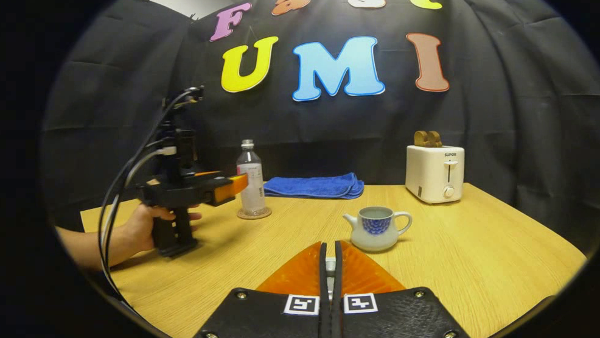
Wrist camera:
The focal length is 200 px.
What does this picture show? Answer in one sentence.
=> It shows a wooden table with a teapot, a bottle, a blue cloth and a toaster, seen from a camera on a gripper while a hand holds another gripper on the left.
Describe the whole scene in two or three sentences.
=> A light wooden table stands in front of a black cloth backdrop with large colorful letters on it. On the table are a small teapot with a blue pattern, a clear bottle on a round coaster, a folded blue cloth and a white toaster with bread in it. On the left, a hand holds a black and orange gripper device, and the orange-tipped jaws of another gripper reach in from the bottom.
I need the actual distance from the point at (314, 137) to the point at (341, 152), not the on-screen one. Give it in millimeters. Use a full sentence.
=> In the real scene, the point at (314, 137) and the point at (341, 152) are separated by 115 mm, point to point.
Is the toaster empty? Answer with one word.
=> No
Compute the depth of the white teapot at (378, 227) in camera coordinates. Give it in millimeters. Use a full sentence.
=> From the lens, the white teapot at (378, 227) is about 253 mm away.
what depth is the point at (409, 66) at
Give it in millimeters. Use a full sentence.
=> In camera coordinates, the point at (409, 66) has a depth of 529 mm.
